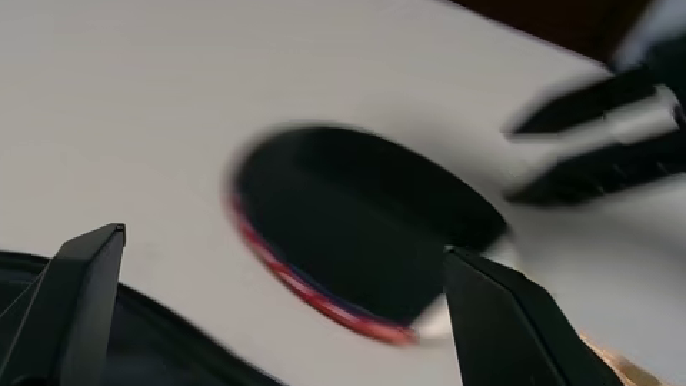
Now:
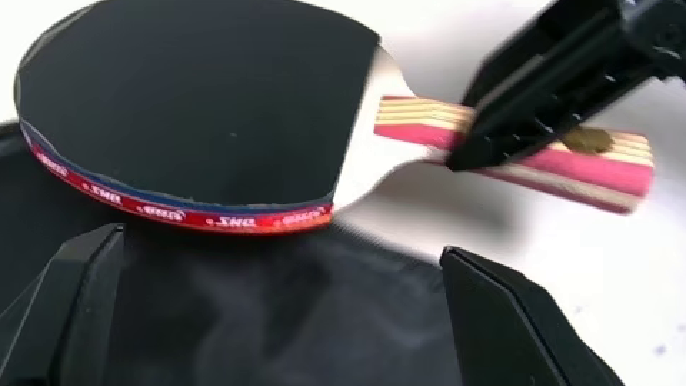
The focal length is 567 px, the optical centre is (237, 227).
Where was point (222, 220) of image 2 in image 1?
moved
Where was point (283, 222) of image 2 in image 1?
moved
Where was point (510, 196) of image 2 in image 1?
hidden
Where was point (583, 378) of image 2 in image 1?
on the gripper
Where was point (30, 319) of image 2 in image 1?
on the gripper
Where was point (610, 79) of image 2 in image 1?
moved
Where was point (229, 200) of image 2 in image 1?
moved
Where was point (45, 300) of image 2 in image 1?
on the gripper
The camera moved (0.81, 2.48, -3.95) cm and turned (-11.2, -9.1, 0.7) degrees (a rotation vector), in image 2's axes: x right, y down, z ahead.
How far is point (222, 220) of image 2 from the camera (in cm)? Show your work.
Same point in image 1: it moved, so can't triangulate
Depth ≈ 20.5 cm
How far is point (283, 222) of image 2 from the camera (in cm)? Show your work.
Same point in image 1: it moved, so can't triangulate
Depth ≈ 20.6 cm
